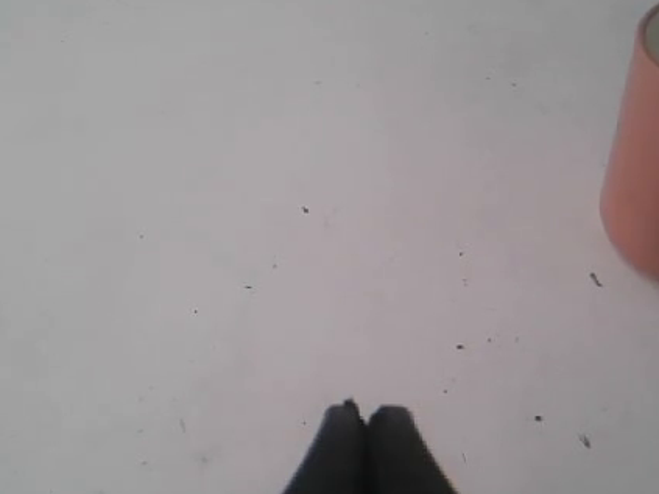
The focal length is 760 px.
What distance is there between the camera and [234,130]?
402mm

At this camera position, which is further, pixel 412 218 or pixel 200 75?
pixel 200 75

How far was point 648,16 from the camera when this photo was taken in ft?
0.897

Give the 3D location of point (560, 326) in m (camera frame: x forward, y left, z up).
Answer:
(0.279, -0.085, -0.029)

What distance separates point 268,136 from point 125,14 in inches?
7.62

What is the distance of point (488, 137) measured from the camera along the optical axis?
37.1 cm

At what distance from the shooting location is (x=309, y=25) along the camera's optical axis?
483 mm

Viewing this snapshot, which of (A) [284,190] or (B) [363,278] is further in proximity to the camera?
(A) [284,190]

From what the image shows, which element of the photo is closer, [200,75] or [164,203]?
[164,203]

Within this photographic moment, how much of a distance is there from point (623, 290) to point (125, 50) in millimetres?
337

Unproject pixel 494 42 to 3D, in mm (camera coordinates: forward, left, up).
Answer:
(439, -95, 117)

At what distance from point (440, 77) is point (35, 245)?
0.734 ft

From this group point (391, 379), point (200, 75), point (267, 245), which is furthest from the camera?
point (200, 75)

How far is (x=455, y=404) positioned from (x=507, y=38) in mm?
259

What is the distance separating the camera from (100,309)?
31.4 cm

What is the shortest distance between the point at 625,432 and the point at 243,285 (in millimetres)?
154

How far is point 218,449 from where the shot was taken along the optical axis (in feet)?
0.846

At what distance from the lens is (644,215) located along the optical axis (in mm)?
279

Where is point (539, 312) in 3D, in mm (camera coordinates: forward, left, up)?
(285, -79, -25)

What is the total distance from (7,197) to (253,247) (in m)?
0.134

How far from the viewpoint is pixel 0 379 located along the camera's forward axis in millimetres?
293

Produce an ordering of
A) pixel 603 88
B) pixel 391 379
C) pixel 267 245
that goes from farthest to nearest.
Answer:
pixel 603 88
pixel 267 245
pixel 391 379

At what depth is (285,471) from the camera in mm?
249
